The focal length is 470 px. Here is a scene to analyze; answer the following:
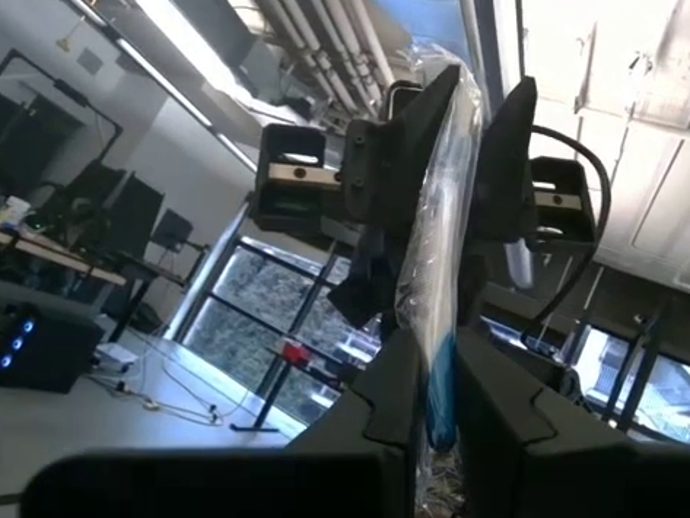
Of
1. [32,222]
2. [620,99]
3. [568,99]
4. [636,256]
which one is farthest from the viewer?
[636,256]

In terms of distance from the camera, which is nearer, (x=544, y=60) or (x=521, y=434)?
(x=521, y=434)

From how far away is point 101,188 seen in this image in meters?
3.636

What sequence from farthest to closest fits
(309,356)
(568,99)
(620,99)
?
(309,356)
(568,99)
(620,99)

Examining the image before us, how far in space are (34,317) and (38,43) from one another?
2.073 metres

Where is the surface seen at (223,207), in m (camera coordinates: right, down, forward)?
(-1.282, -0.546, 5.224)

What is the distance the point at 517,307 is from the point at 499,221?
438.1 cm

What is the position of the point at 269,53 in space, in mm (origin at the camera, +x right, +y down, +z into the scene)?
(-571, -1573, 3694)

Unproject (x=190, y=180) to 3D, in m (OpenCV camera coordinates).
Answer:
(-1.518, -0.780, 4.860)

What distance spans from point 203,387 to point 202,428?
102.3cm

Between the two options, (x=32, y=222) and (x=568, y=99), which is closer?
(x=568, y=99)

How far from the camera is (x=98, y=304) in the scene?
3.651m

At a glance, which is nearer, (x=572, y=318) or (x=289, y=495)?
(x=289, y=495)

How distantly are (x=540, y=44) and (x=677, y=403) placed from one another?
3.201 meters

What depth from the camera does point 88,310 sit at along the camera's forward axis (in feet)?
11.840

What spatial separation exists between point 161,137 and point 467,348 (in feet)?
16.135

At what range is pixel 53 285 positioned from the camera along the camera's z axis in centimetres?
338.9

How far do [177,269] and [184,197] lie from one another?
0.709 metres

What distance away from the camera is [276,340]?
4.997 metres

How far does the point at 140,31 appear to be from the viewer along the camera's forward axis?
3776 millimetres

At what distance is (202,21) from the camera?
3.249 meters

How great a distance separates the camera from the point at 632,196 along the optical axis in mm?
3313

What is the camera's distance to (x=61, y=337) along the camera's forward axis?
3211mm
